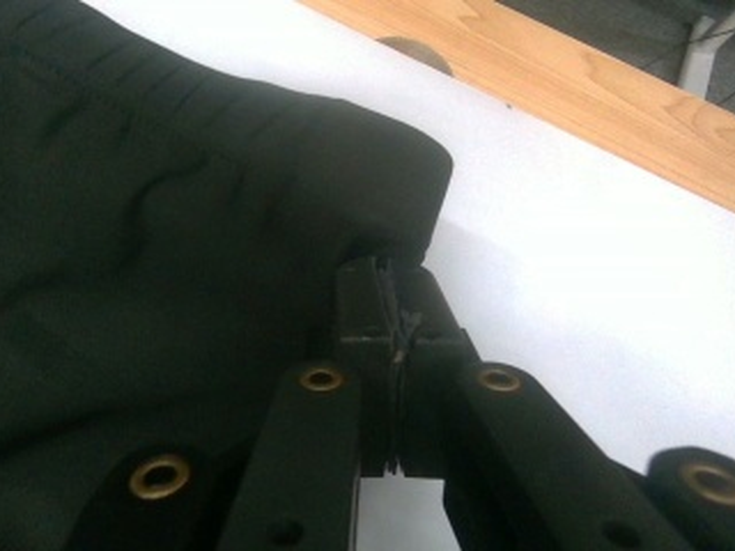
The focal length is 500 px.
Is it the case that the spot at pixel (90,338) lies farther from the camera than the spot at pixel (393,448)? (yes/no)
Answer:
yes
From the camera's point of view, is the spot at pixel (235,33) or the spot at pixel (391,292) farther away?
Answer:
spot at pixel (235,33)
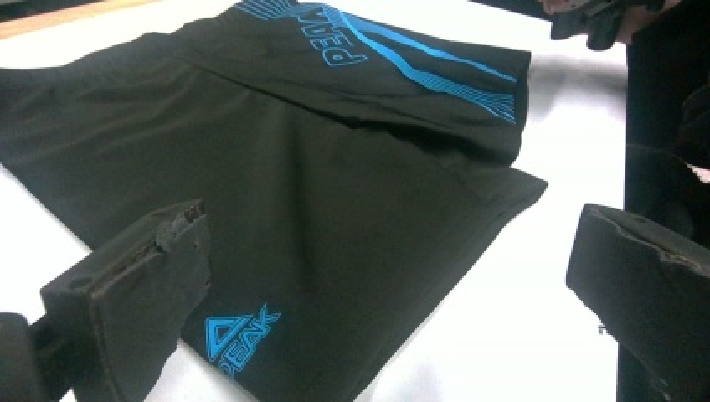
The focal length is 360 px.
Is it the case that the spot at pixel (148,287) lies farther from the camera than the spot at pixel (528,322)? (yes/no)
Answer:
no
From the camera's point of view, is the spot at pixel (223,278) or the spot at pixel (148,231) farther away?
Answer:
spot at pixel (223,278)
